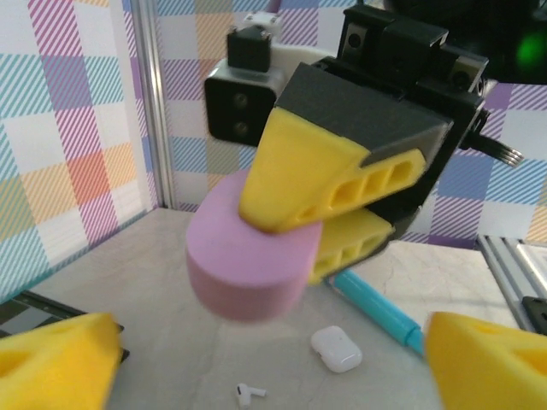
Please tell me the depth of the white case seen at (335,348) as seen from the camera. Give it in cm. Along the camera's viewing axis, the white case seen at (335,348) is 38.8 cm out.
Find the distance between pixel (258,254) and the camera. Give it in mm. The depth of pixel (258,254) is 102 mm.
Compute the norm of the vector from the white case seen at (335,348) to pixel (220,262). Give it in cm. The vector from the white case seen at (335,348) to pixel (220,262) has a length of 33.7 cm.
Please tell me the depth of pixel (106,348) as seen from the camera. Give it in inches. The camera is separated from pixel (106,348) by 3.6 in.
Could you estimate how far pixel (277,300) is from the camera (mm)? The z-distance from the camera to pixel (277,300) is 101 mm.
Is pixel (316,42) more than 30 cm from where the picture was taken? Yes
